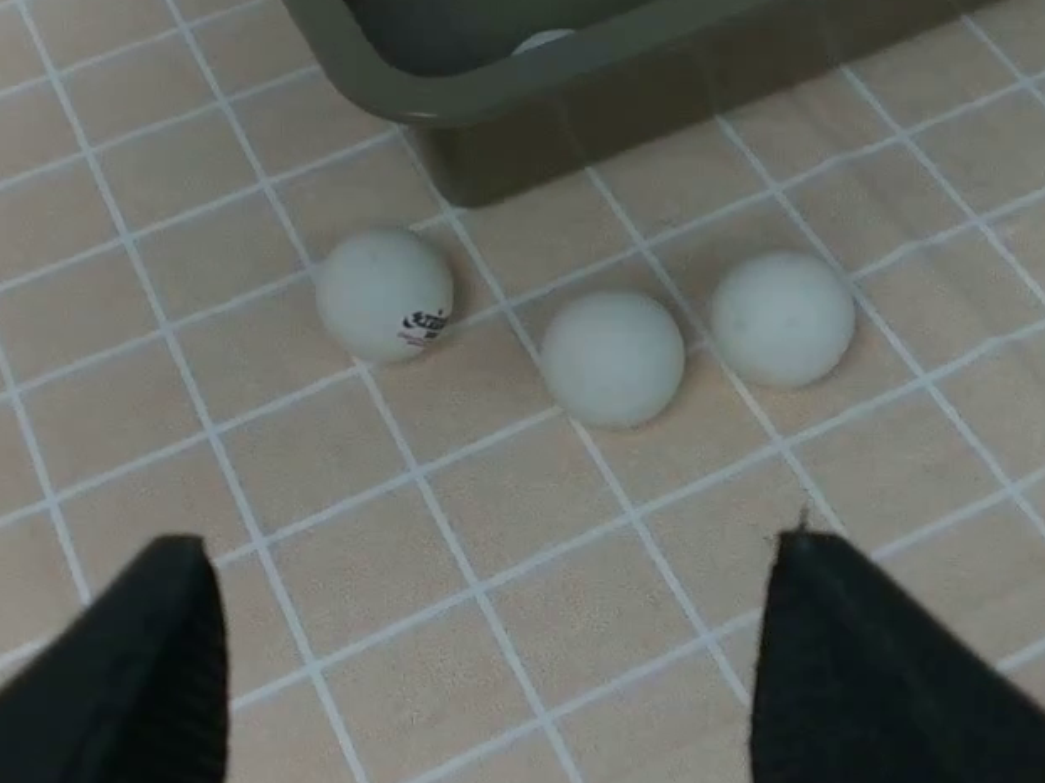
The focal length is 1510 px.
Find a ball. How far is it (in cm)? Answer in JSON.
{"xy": [610, 346], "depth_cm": 41.2}
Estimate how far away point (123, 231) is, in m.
0.487
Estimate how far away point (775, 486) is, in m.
0.424
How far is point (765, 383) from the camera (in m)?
0.429
